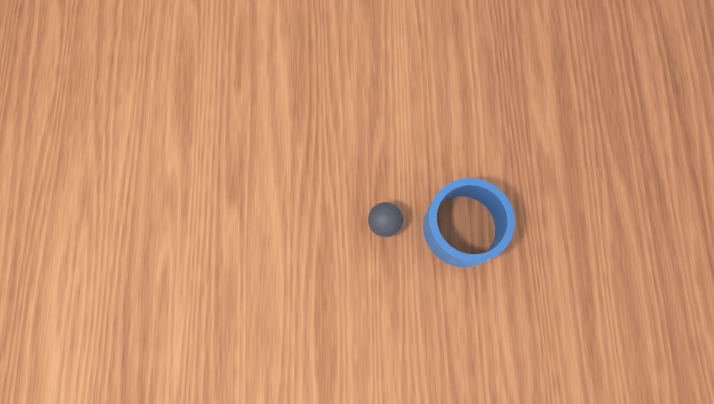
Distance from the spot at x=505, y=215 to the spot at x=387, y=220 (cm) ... 13
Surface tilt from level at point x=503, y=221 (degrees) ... 89
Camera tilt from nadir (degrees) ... 14
